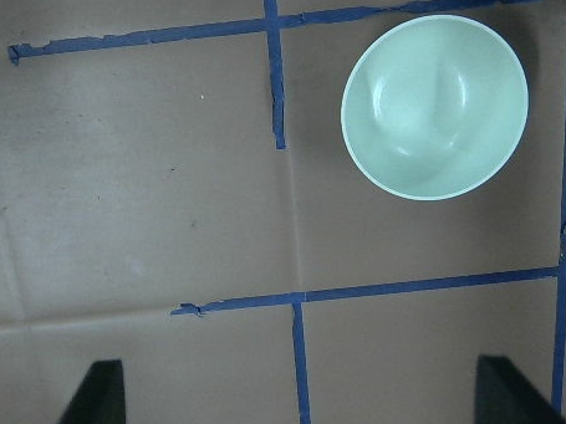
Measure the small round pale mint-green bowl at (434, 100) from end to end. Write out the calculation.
True size ≈ 13.4 cm
Edge pixels: (341, 107), (528, 107)
Apparent size = 528 − 341 = 187 px
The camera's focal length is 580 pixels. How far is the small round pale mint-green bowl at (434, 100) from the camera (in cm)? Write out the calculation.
Distance = focal length × true size / apparent size = 580 × 13.4 / 187 = 41.6 cm
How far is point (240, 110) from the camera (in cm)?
46.5
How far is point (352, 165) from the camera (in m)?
0.48
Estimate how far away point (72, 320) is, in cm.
51.3
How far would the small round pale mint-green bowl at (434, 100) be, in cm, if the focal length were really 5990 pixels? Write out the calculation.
Distance = focal length × true size / apparent size = 5990 × 13.4 / 187 = 429.2 cm
